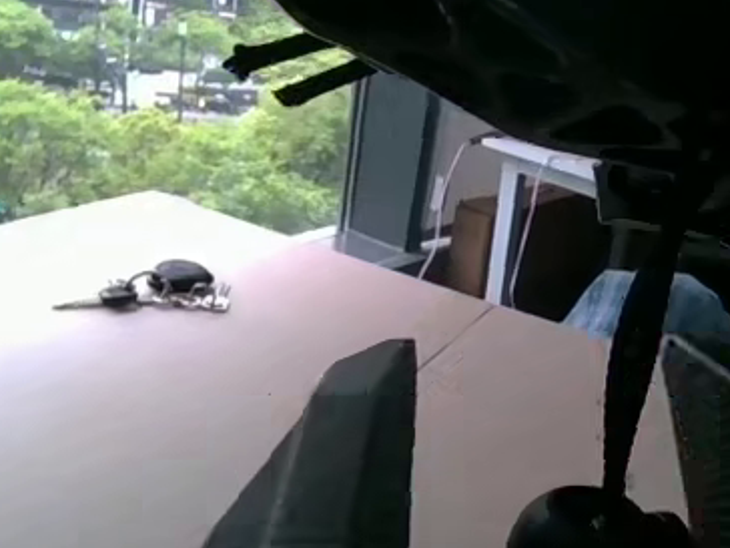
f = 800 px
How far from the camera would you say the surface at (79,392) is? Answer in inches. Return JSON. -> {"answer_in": 18}
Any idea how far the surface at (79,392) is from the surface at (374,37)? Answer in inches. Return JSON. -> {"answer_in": 16}
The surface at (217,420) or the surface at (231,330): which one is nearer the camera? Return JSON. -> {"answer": "surface at (217,420)"}
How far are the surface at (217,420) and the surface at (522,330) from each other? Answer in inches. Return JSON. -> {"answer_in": 10}
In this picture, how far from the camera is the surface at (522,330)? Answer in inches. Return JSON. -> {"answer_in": 24}
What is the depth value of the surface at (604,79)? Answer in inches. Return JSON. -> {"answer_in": 3}
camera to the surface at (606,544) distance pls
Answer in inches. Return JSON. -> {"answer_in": 4}
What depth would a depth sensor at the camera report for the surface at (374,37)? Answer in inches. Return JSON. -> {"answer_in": 3}
